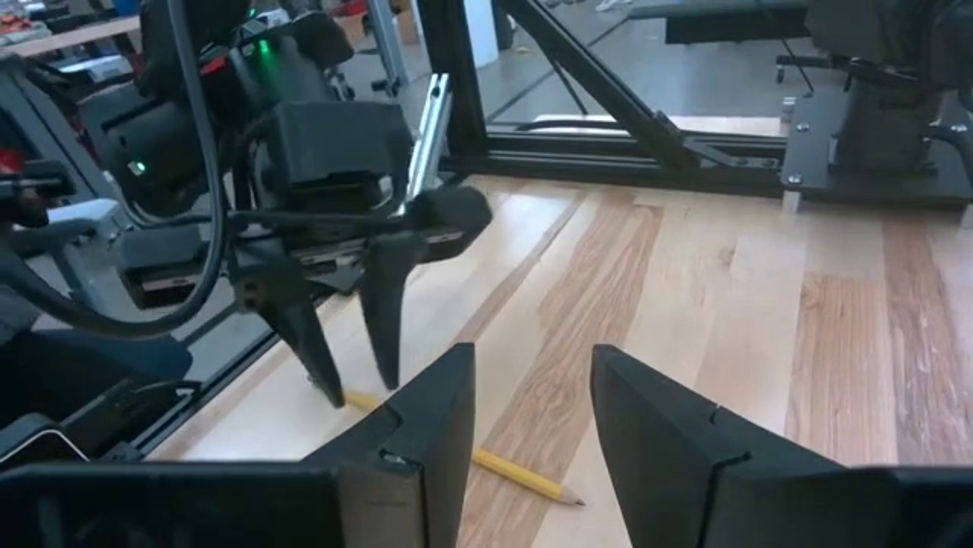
Operator: The yellow pencil at (569, 497) — how much sideways and how much up or down to line up?
Robot: 2.6cm to the right, 11.8cm down
Operator: Tell me whether the jaws would still fall short of the yellow pencil at (569, 497) once pushed 10cm along their axis.
Robot: nope
